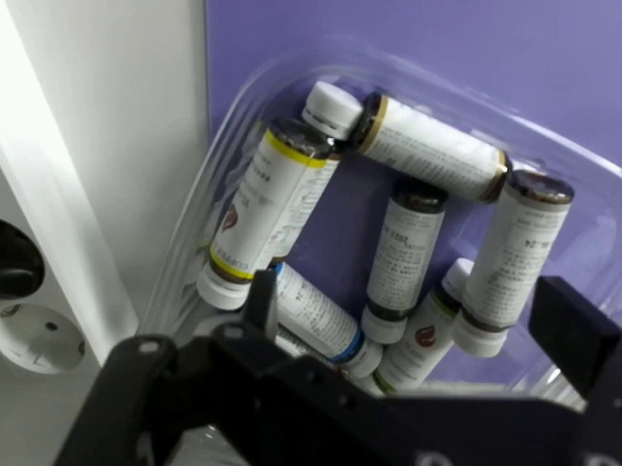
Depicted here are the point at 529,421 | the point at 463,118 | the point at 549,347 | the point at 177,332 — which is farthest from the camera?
the point at 177,332

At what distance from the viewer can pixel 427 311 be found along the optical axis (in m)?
0.225

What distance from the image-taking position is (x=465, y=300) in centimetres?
20.1

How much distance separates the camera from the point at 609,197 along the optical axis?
0.213 metres

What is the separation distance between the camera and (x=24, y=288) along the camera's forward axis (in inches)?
7.59

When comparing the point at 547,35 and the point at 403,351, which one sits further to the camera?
the point at 403,351

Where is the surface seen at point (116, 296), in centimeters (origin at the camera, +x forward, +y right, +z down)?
(23.7, -9.6, 3.2)

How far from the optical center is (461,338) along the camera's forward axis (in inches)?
8.08

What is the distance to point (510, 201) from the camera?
0.176m

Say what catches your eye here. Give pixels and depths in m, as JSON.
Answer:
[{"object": "blue-banded bottle", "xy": [319, 314], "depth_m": 0.225}, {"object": "yellow-banded bottle", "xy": [270, 208], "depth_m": 0.170}]

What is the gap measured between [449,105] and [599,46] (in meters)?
0.059

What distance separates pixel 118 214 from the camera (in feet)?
0.742

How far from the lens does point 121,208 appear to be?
22.4cm

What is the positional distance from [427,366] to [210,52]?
0.569 feet

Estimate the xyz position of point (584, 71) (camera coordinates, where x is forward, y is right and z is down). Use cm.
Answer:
(18.8, 10.8, -6.4)

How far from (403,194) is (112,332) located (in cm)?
15.1

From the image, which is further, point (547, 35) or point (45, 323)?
point (45, 323)

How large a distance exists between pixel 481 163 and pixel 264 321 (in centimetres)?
11.0
